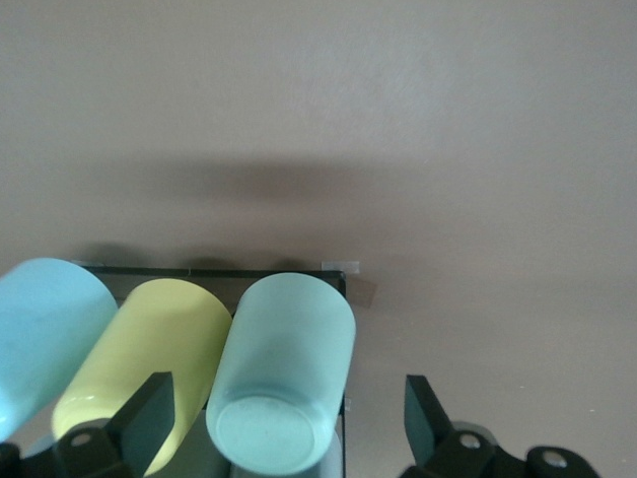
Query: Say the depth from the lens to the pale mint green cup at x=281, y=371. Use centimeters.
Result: 17.6 centimeters.
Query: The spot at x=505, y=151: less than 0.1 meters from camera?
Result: No.
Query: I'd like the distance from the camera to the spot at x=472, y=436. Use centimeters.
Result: 10.4 centimeters.
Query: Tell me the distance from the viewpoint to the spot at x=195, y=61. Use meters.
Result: 0.283 meters.
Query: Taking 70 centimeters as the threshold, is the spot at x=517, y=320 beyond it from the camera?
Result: No.
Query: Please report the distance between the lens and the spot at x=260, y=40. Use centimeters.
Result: 27.7 centimeters.
